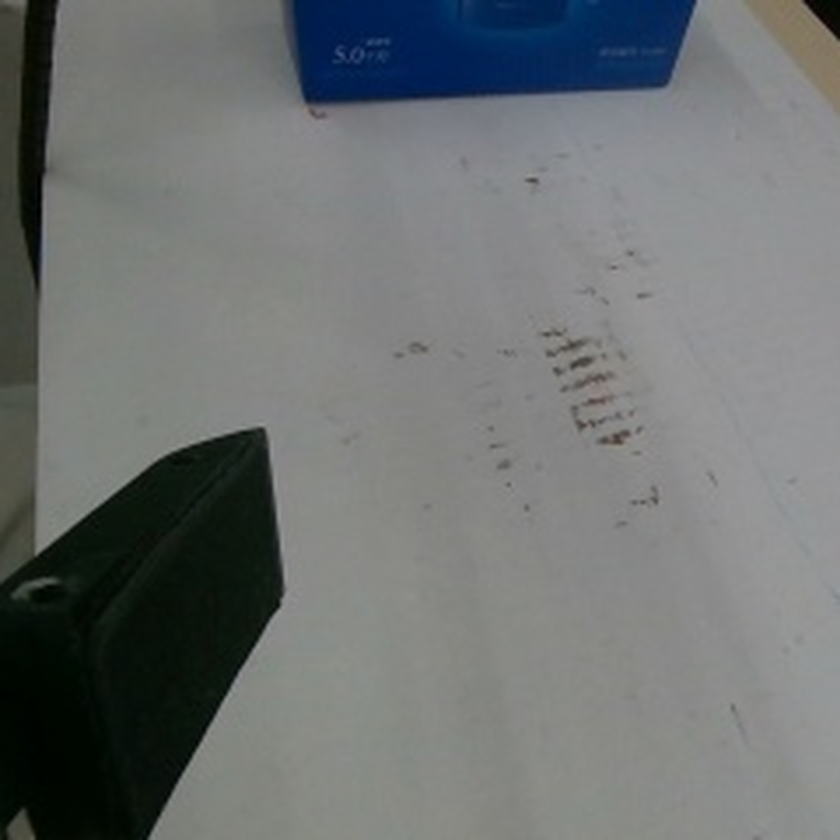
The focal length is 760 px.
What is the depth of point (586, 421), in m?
0.356
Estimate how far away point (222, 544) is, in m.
0.080
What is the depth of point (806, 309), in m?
0.420
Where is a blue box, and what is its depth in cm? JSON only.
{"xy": [376, 47], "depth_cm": 44.0}
